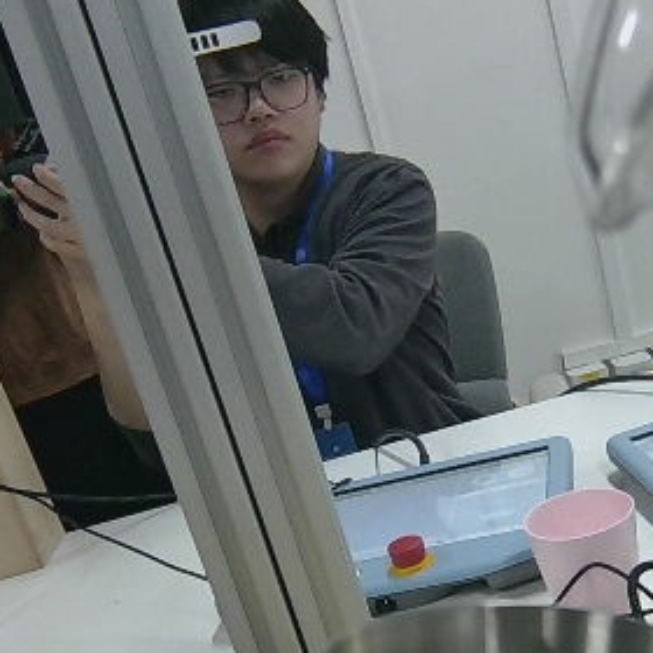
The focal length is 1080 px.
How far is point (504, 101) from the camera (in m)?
2.260
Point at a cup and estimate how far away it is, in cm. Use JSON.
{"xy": [577, 528], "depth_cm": 74.9}
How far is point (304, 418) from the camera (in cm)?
46.5
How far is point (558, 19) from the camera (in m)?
2.209
